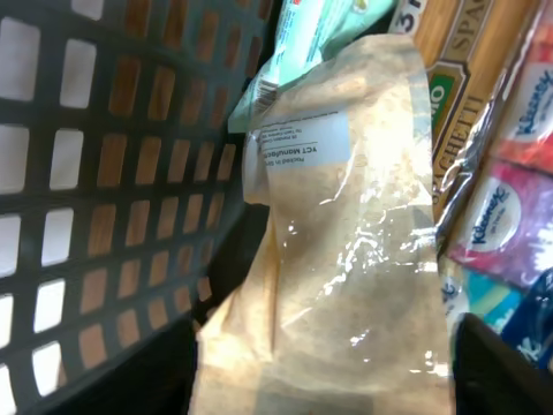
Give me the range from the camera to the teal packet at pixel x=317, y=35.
242 mm
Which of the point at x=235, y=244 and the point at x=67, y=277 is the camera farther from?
The point at x=235, y=244
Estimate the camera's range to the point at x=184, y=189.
257 mm
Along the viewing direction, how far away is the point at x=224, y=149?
277 mm
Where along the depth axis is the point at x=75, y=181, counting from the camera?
193 mm
